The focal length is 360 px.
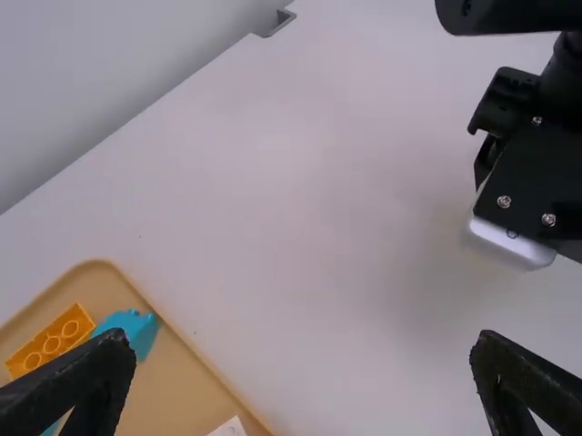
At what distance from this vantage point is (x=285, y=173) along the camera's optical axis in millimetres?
363

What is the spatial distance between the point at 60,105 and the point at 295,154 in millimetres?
264

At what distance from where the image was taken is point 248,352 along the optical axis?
0.918ft

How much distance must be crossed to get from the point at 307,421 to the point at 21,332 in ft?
0.834

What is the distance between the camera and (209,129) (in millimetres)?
405

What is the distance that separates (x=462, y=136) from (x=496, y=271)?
14.7cm

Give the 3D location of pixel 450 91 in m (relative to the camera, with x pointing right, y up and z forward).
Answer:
(0.171, 0.147, 0.397)

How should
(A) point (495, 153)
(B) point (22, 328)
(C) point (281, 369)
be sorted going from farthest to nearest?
(B) point (22, 328) > (C) point (281, 369) > (A) point (495, 153)

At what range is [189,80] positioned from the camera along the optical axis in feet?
1.481

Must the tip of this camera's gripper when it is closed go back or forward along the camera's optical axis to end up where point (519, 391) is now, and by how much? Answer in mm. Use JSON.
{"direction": "back", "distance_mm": 20}

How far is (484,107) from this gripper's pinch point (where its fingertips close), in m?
0.179

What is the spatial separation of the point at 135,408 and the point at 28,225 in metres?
0.230

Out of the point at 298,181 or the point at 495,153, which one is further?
the point at 298,181

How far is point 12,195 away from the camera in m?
0.395

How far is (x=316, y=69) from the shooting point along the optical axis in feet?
1.434

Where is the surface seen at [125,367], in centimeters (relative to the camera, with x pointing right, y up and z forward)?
(-4.5, -3.8, 9.2)

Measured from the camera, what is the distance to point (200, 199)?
0.358 m

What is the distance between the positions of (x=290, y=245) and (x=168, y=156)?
0.179m

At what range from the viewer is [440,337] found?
0.891ft

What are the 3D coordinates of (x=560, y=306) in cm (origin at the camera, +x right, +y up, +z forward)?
(20.4, -6.6, 27.4)

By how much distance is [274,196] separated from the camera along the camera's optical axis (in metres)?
0.351

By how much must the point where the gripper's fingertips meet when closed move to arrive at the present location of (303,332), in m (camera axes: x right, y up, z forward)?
(0.003, -0.055, 0.189)

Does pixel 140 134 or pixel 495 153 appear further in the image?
pixel 140 134

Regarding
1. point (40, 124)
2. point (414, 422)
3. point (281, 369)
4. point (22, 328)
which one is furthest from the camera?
point (40, 124)

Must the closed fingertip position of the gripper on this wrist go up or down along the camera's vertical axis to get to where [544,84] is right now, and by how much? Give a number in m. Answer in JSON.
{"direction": "up", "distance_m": 0.108}

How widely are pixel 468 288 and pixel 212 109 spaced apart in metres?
0.333

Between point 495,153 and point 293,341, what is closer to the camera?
point 495,153
